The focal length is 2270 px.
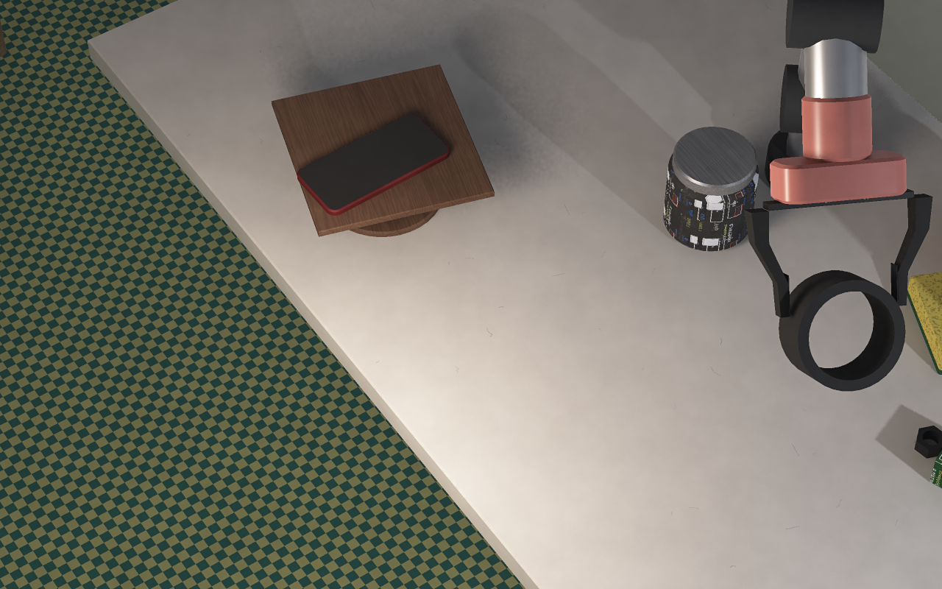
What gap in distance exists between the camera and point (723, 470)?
209.5 cm

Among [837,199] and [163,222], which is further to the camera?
[163,222]

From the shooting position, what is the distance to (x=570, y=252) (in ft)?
7.423

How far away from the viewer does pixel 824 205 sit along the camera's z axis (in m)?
1.886

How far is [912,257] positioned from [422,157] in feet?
1.780

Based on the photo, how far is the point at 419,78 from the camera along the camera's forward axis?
2.319 metres

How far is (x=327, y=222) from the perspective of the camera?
219.3cm

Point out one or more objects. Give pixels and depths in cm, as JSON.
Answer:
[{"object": "jar", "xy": [710, 188], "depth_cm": 219.1}, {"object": "phone", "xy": [372, 164], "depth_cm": 223.1}]

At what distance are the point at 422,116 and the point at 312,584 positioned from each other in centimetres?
90.5

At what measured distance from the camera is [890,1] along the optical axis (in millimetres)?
2933

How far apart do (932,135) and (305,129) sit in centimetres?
65.5

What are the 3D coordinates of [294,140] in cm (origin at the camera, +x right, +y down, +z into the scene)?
(-17.7, -15.4, 226.3)

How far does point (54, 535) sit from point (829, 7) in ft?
5.128

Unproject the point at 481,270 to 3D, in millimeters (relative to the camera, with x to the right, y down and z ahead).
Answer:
(11, -24, 2247)

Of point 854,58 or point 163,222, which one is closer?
point 854,58

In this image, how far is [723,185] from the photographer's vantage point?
2.189 meters

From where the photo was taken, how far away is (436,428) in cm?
212.4

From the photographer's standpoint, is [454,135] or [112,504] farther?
[112,504]
